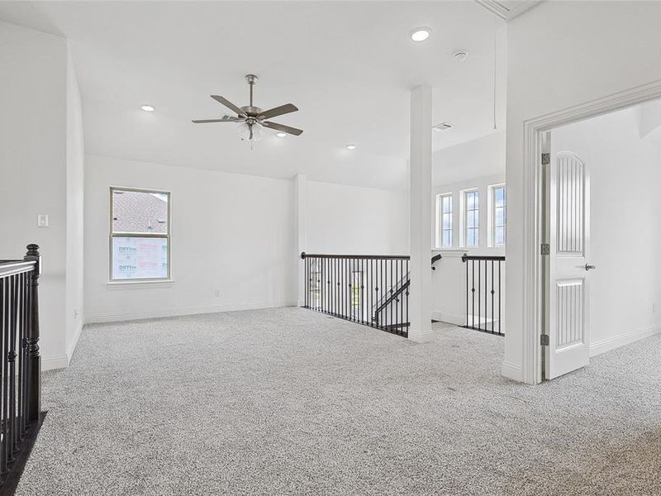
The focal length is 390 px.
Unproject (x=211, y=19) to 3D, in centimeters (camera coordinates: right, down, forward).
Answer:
(-93, -177, 299)

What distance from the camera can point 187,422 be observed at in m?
2.23

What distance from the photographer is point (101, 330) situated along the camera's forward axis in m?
4.79

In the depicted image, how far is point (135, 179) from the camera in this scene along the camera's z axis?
18.6 ft

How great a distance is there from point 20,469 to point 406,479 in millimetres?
1731

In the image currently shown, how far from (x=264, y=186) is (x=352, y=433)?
211 inches

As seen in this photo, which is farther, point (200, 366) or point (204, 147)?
point (204, 147)

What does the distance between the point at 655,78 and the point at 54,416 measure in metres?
3.98

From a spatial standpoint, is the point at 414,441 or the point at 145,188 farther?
the point at 145,188

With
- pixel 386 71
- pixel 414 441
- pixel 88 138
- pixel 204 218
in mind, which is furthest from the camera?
pixel 204 218

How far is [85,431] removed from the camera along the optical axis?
2101 mm

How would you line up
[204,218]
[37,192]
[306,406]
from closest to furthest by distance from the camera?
[306,406]
[37,192]
[204,218]

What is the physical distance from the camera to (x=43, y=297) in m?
3.20

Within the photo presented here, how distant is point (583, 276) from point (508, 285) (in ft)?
2.58

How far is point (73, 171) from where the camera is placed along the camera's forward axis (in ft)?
12.1

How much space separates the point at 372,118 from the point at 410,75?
4.23ft

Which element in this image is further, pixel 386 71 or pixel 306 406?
pixel 386 71

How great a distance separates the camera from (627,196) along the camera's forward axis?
12.9ft

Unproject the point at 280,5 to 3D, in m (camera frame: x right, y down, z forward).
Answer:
(-0.37, -1.78, 2.84)

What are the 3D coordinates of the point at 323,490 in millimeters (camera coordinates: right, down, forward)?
(-31, 1013, 1625)

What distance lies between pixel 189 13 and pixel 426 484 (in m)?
3.38

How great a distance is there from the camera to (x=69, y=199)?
3459mm

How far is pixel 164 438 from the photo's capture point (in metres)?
2.03
